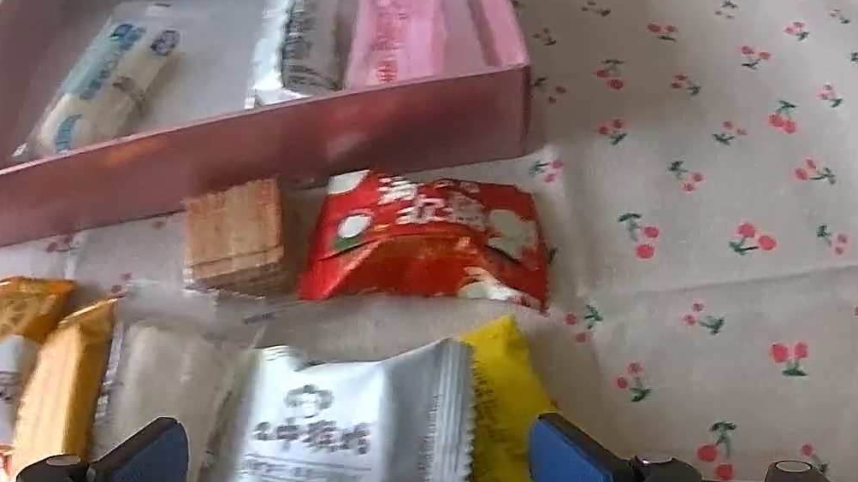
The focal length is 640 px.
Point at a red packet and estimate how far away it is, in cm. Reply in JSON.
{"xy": [427, 239], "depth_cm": 19.0}
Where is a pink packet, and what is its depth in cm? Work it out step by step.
Pixel: (401, 30)
Edges: (353, 32), (446, 32)
Size in pixels = 446 − 353 = 93 px
True size ≈ 3.6 cm
Depth = focal length × true size ÷ size in pixels = 640 × 3.6 ÷ 93 = 24.8 cm
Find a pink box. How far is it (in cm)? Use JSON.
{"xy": [230, 162], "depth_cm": 22.1}
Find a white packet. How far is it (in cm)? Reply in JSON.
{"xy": [350, 449], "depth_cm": 15.4}
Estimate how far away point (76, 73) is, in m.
0.269
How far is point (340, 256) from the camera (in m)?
0.201
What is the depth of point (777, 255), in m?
0.185
